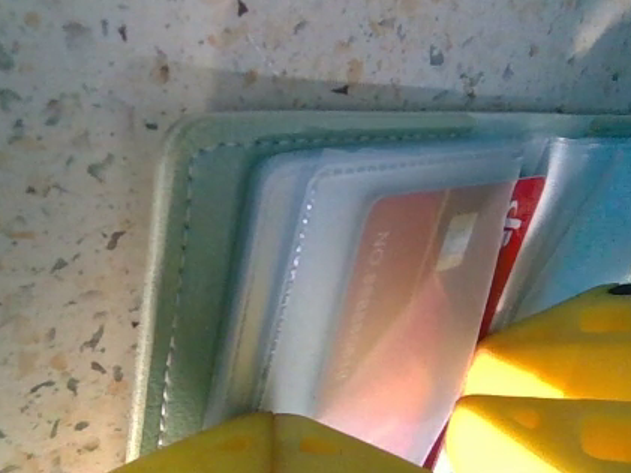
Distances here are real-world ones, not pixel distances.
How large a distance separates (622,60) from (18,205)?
130 millimetres

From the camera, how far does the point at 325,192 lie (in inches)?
3.07

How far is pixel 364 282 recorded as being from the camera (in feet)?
0.299

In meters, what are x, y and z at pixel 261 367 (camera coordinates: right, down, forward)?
(-0.008, 0.019, 0.085)

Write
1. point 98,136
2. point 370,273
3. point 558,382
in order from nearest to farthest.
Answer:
point 98,136 < point 370,273 < point 558,382

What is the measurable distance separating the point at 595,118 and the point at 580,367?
0.056 m

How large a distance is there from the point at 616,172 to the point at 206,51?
0.104 metres

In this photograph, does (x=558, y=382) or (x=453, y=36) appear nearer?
(x=453, y=36)

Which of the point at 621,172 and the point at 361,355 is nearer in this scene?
the point at 361,355

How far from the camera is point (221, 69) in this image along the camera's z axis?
7.1cm

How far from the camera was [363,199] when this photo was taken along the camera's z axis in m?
0.083

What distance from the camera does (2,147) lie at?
5.8 cm

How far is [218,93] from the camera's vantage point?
0.235 feet

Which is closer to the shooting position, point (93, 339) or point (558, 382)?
point (93, 339)

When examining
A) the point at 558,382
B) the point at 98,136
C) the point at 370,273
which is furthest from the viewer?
the point at 558,382

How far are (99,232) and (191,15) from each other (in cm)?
2.8

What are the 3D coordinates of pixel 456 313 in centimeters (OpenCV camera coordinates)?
(2.6, 1.5, 11.3)

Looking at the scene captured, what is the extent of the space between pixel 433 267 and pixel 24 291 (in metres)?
0.065

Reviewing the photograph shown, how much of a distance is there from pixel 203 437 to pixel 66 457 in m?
0.020

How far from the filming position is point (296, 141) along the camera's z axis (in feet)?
0.254

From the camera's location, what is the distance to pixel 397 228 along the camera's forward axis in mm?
91

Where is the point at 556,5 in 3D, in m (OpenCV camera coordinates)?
(0.044, -0.042, 0.110)

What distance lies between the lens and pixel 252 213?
0.074 m
